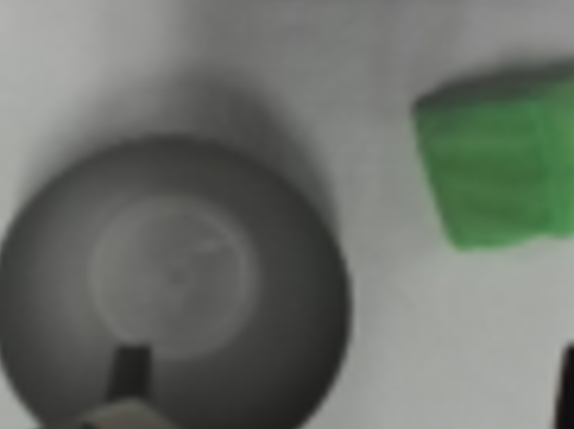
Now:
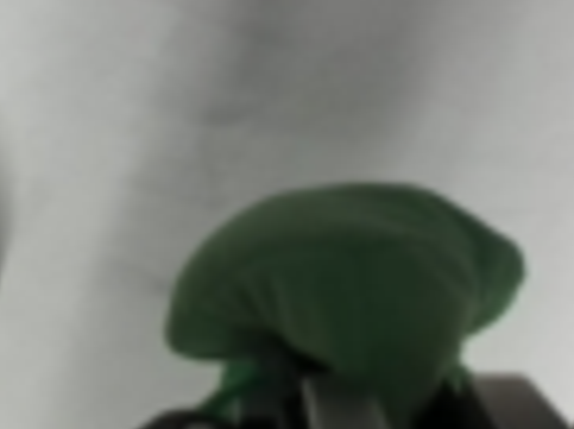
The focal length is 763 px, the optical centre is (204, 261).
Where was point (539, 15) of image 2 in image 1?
out of view
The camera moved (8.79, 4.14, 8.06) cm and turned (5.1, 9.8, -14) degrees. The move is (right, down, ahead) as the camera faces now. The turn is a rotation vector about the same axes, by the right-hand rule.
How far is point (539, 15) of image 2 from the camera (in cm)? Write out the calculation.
In image 1: out of view, so can't triangulate
Depth by eye ≈ 35.9 cm
